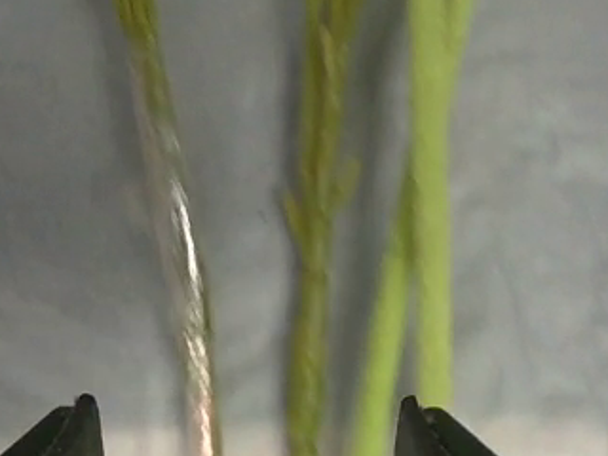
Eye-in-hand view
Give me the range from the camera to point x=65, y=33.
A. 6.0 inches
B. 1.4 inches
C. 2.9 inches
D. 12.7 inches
A. 6.0 inches
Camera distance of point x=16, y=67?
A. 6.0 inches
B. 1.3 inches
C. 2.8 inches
A. 6.0 inches
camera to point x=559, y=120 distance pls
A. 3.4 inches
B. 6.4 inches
B. 6.4 inches
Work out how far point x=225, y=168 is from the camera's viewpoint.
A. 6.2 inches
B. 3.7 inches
A. 6.2 inches
